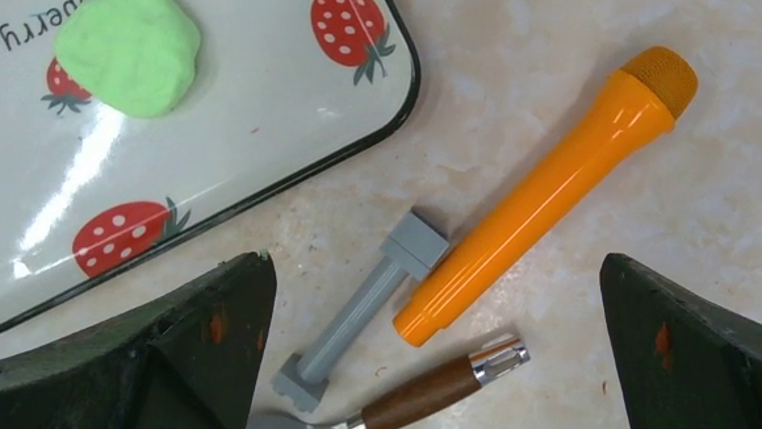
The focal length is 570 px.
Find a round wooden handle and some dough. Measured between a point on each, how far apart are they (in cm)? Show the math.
Round wooden handle: at (442, 386), depth ≈ 35.5 cm
Dough: at (129, 38), depth ≈ 34.3 cm
Offset in the image plane ≈ 28.7 cm
Depth offset = 35.5 - 34.3 = 1.2 cm
Distance = √(offset in the image plane² + depth offset²) = √(28.7² + 1.2²) = 28.7 cm
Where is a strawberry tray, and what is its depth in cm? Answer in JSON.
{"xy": [51, 188], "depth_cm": 36.0}
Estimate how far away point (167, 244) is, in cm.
35.7
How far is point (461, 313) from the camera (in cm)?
35.5
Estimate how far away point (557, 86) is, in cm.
36.7
